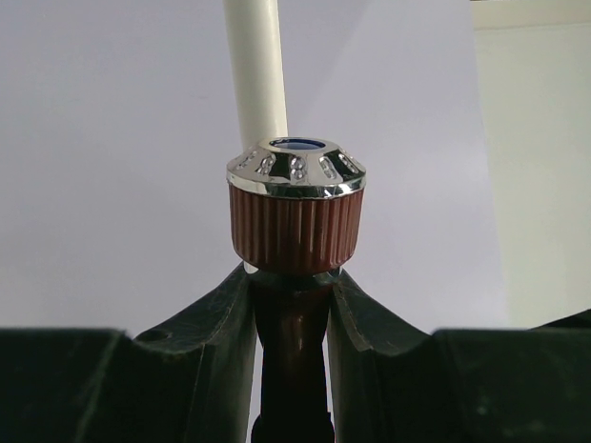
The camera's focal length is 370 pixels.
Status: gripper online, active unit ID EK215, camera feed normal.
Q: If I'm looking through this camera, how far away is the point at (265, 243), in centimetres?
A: 9.6 cm
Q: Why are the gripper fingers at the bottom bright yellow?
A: They aren't yellow; the gripper fingers are black.
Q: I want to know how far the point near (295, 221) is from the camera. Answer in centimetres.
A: 9.3 cm
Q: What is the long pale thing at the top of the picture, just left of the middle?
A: It is a smooth, cream-white pipe or rod.
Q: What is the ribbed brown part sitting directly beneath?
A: A shiny silver cap
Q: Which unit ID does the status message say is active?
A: The active unit ID is EK215.
